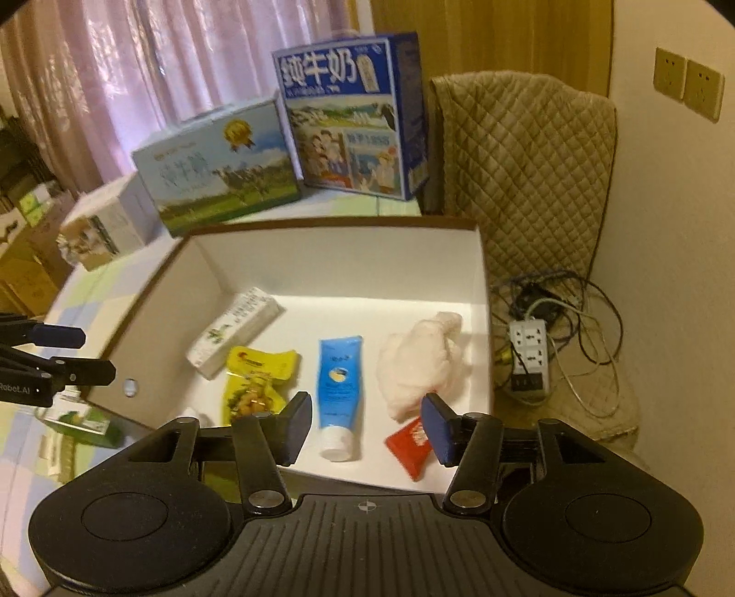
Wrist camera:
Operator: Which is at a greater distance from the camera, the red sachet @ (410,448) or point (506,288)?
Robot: point (506,288)
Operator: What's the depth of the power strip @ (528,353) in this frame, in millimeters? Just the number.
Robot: 605
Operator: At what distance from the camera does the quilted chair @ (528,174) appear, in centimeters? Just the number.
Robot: 59.7
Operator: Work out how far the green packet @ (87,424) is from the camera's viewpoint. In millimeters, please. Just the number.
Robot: 300
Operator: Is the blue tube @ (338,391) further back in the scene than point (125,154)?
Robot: No.
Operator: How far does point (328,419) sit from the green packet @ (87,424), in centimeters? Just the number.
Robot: 30.6
